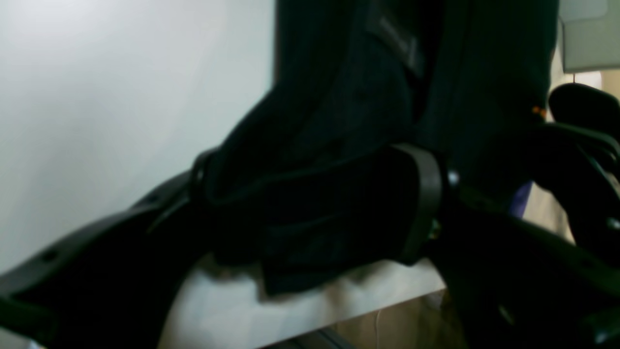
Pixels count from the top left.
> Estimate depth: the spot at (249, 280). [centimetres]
13.9 centimeters
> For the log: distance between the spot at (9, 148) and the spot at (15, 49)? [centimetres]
3.2 centimeters
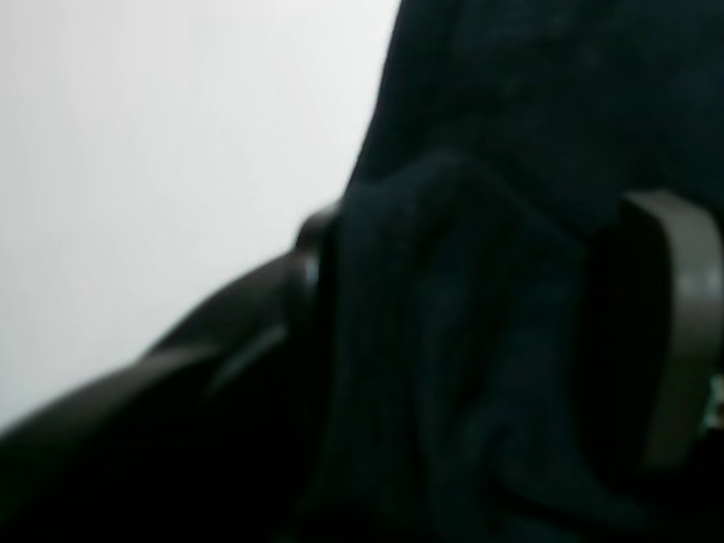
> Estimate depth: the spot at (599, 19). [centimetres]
12.2 centimeters
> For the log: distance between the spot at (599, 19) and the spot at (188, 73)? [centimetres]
8.8 centimeters
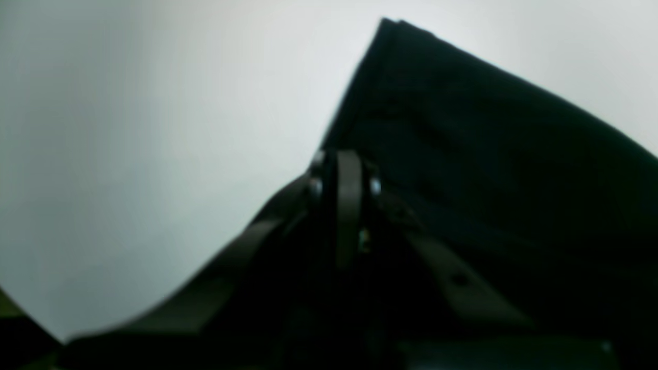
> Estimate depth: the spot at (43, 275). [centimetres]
14.1 centimeters
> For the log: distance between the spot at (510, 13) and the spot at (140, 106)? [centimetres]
20.3 centimeters
